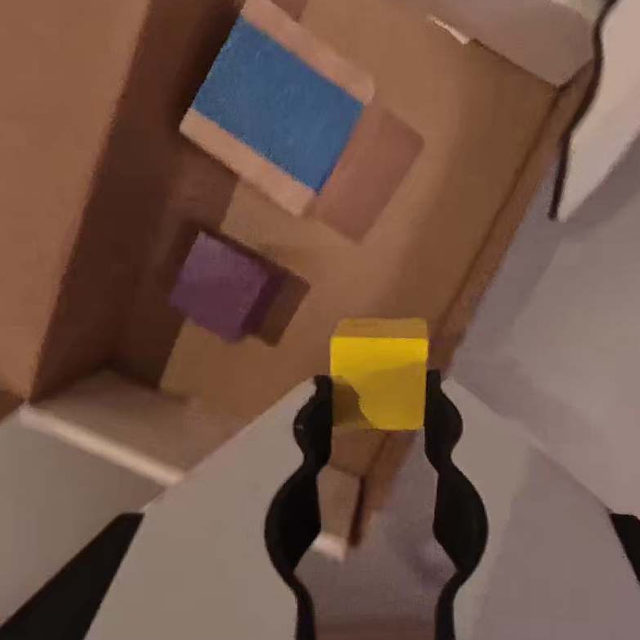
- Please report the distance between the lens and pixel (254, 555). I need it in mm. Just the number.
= 84
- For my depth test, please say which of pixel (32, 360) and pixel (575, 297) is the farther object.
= pixel (575, 297)
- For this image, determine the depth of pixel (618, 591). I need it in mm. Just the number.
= 74
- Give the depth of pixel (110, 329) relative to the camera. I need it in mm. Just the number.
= 232
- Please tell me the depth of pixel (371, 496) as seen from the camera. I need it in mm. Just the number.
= 205
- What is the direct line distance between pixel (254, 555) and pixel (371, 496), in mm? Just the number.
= 126
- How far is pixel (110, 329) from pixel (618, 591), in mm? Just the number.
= 192
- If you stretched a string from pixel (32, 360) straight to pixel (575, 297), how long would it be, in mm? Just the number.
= 168
